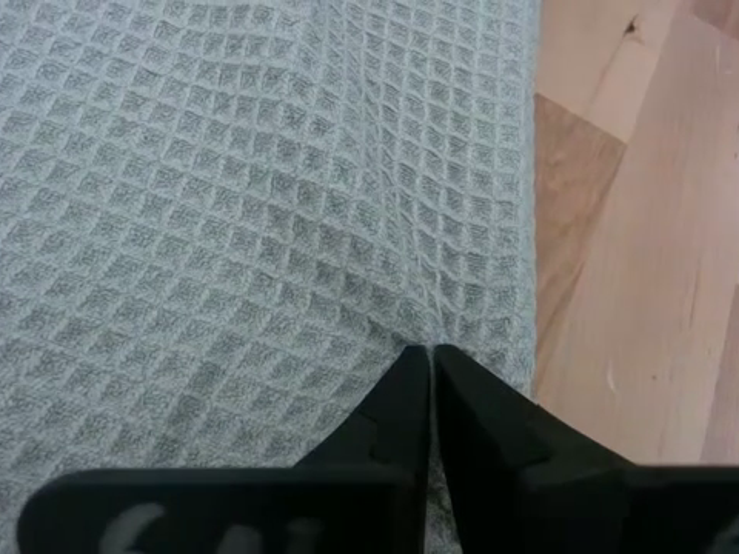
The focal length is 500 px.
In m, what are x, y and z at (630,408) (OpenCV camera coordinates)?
(0.064, 0.032, 0.119)

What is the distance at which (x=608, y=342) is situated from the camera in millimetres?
125

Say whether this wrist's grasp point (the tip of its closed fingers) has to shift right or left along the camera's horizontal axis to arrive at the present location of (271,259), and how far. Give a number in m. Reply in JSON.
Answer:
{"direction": "left", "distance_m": 0.034}

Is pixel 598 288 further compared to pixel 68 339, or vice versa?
pixel 598 288

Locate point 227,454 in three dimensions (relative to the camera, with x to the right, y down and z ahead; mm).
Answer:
(-28, 35, 97)

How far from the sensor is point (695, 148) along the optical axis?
0.155m

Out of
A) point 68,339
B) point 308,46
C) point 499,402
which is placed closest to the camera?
point 499,402

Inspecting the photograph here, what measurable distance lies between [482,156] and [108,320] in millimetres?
98

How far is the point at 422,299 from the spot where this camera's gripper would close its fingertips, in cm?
1.6

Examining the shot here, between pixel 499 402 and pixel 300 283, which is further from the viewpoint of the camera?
pixel 300 283

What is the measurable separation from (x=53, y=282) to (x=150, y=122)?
0.043 meters

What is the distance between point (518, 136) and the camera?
138 mm

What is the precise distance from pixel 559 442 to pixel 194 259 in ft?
0.268

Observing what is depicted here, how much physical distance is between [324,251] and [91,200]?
5.2 cm

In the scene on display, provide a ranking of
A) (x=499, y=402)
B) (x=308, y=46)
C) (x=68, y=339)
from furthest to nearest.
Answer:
(x=308, y=46), (x=68, y=339), (x=499, y=402)

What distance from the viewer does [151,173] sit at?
4.53 inches

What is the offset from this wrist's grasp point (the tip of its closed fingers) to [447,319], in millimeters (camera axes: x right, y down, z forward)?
(5, -10, 6)

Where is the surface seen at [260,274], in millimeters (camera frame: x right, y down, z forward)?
(-24, 0, 110)

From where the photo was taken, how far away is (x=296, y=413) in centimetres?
10.1

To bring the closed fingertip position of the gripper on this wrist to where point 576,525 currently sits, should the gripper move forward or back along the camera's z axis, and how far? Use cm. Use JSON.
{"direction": "back", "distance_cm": 6.6}

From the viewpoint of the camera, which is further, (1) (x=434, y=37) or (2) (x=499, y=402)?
(1) (x=434, y=37)

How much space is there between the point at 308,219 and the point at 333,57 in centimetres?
4.6

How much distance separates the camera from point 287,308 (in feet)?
0.355

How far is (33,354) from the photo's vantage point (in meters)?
0.097

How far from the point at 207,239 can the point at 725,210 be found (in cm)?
15.0

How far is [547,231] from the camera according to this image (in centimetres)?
13.3

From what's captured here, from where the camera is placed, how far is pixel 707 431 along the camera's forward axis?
121 millimetres
